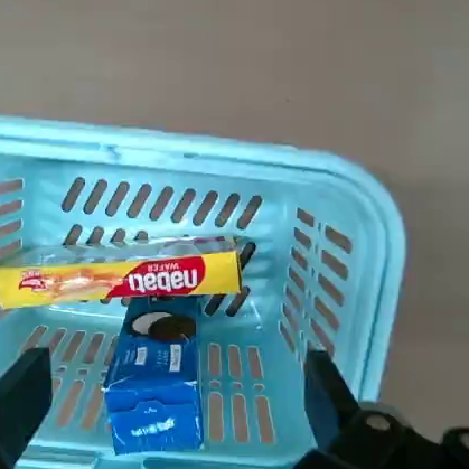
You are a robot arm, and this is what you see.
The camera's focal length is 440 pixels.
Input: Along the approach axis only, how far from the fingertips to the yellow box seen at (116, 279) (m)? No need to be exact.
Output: The yellow box seen at (116, 279): 0.19 meters.
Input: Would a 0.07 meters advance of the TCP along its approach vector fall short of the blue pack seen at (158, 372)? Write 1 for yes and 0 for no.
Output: 1
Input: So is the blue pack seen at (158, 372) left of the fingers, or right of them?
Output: Easy: left.
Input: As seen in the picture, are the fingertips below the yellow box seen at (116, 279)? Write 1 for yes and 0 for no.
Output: 1.
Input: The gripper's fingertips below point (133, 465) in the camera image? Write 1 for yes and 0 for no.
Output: 0.
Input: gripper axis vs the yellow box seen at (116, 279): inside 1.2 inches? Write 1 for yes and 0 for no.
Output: 0
